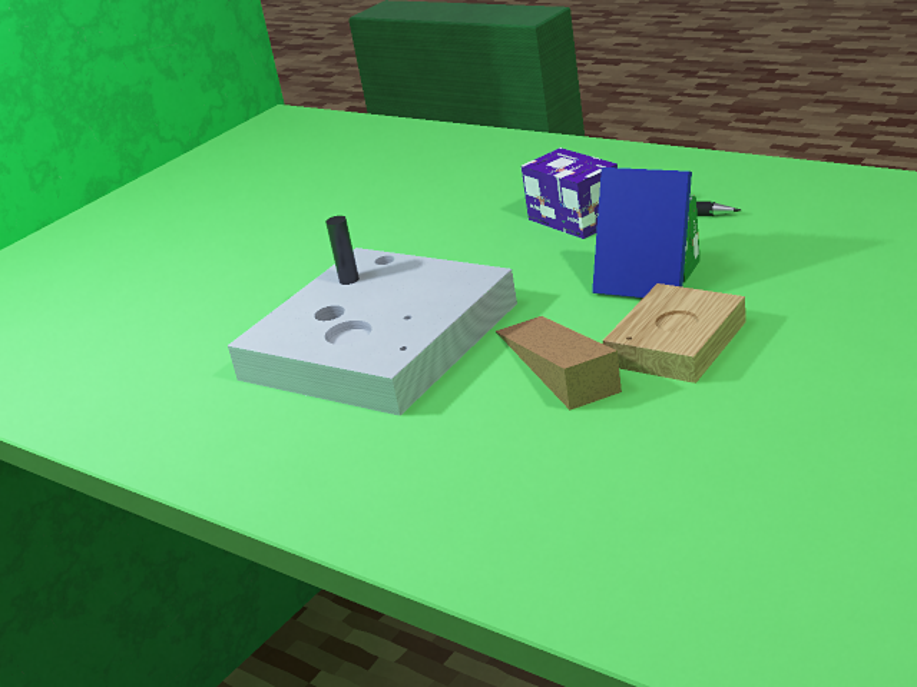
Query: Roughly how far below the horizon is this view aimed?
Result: 29 deg
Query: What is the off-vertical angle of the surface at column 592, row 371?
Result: 0 deg
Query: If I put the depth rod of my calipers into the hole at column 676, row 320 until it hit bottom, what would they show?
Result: 0.4 cm
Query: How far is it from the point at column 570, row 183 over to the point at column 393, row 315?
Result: 26.4 cm
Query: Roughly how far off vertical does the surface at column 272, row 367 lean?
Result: 0 deg
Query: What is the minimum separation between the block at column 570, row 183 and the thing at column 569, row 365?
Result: 16.1 cm
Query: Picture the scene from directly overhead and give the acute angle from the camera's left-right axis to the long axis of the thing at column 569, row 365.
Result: 69 deg
